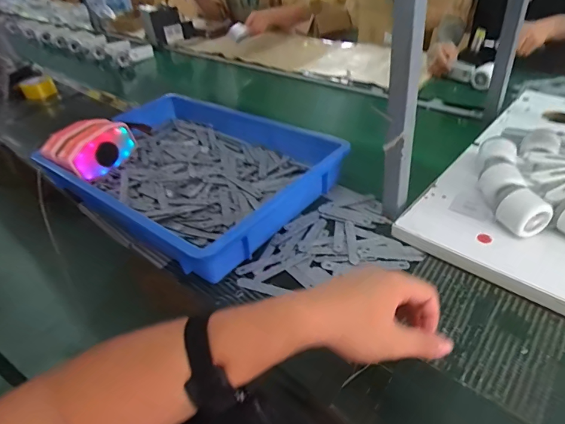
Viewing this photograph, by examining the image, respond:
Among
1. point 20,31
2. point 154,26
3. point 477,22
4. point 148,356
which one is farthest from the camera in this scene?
point 20,31

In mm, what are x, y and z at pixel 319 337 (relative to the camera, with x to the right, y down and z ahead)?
(32, 108, 335)

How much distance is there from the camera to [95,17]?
75.00 inches

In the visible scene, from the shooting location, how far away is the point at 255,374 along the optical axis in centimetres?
34.8

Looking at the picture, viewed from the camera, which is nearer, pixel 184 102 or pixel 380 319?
pixel 380 319

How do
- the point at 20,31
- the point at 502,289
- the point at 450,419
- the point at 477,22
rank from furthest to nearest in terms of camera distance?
the point at 20,31 > the point at 477,22 > the point at 502,289 > the point at 450,419

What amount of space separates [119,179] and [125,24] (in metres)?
1.721

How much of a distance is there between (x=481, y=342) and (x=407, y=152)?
0.275 metres

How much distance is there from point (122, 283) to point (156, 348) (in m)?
1.733

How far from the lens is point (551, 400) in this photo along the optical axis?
0.415m

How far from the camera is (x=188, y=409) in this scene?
13.83 inches

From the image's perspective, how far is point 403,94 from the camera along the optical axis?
0.527 m

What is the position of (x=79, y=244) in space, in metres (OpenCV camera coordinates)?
(-0.941, 0.152, 1.824)

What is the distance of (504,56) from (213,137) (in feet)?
2.152

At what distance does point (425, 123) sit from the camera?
3.796 ft

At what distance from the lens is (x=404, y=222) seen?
1.993ft

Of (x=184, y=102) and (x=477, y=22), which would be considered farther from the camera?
(x=477, y=22)

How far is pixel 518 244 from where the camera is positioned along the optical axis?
0.553 m

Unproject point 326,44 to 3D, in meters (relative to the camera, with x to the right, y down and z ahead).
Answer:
(0.170, -0.642, 1.490)

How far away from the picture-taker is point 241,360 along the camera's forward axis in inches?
13.03

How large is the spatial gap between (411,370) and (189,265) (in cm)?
32.4

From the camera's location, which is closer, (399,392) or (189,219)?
(399,392)

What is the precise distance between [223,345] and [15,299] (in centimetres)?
171.8
